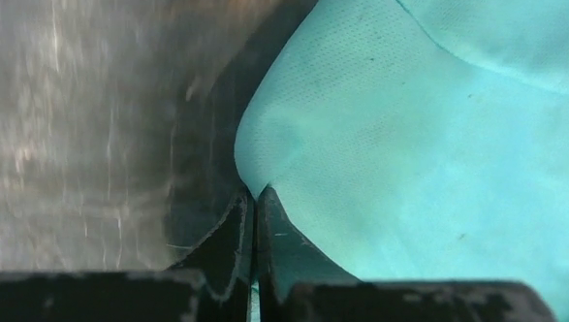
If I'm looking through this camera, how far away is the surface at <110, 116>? The camera is 139 millimetres from the surface at <110, 116>.
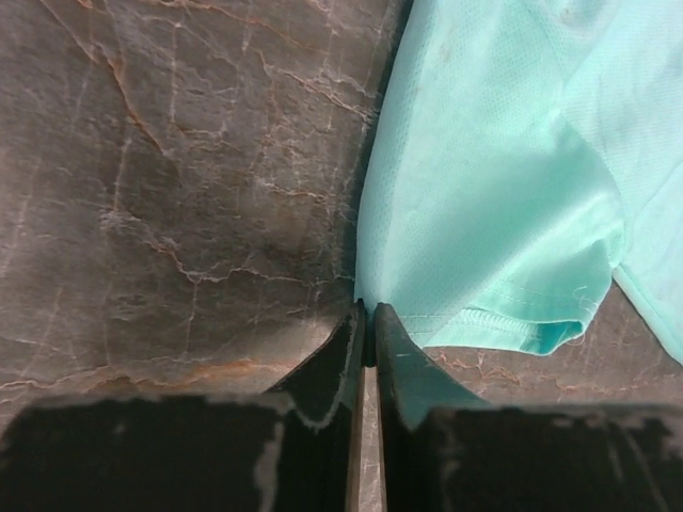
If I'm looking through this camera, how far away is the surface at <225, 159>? The camera is 126 millimetres from the surface at <225, 159>.
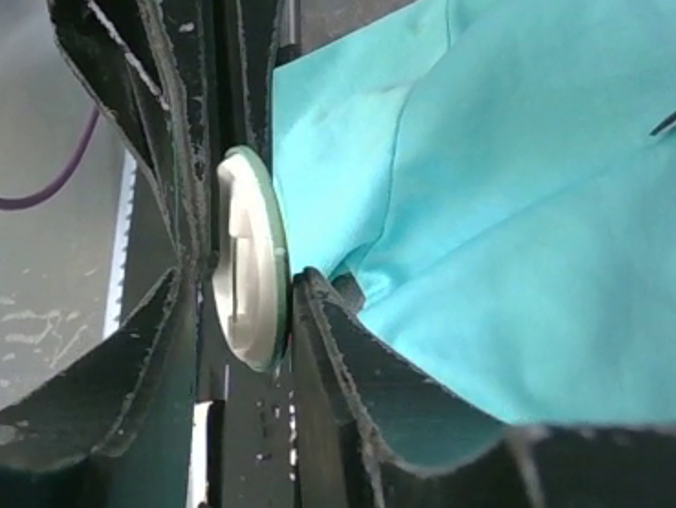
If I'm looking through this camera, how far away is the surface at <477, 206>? The camera is 348 millimetres from the surface at <477, 206>.
